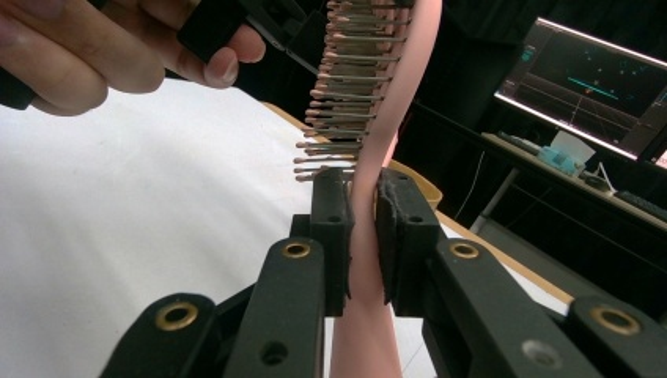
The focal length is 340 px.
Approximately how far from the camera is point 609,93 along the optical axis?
1.316 metres

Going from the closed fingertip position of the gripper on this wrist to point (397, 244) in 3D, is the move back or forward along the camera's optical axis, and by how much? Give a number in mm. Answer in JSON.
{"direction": "back", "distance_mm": 34}

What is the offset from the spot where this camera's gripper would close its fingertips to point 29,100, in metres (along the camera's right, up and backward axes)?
(-0.115, 0.038, -0.007)

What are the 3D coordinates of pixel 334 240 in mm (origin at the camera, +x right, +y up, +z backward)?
(0, -12, -77)

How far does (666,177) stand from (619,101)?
0.329 metres

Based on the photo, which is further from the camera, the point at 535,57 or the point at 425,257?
the point at 535,57

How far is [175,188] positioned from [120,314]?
0.132m

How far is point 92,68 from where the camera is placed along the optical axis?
0.123 m

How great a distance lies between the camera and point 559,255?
1.472 metres

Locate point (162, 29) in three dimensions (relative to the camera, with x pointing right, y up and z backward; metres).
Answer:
(-0.080, 0.075, -0.159)

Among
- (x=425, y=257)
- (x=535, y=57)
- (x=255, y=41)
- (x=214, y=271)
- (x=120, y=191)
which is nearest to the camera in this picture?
(x=425, y=257)

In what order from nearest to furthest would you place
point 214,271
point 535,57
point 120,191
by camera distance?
point 214,271 → point 120,191 → point 535,57

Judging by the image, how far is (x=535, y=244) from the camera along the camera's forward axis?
4.980ft

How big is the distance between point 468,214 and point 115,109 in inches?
60.44

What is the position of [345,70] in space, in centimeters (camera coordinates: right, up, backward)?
(0.3, 3.2, -9.3)

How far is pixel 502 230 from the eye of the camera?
1560mm

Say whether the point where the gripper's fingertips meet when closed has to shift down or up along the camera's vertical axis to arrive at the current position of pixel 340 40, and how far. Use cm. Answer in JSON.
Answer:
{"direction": "up", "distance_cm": 4.7}

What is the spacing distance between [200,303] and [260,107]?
553 millimetres

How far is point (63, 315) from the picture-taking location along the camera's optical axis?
0.158 m

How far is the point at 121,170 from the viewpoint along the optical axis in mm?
272

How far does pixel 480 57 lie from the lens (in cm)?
169.1

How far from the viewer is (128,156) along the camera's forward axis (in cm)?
29.4

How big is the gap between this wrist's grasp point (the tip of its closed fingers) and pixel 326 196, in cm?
2.6

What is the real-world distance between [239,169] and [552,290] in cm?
42.5

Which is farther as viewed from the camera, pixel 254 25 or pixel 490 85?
pixel 490 85

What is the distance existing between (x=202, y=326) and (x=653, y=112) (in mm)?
1732
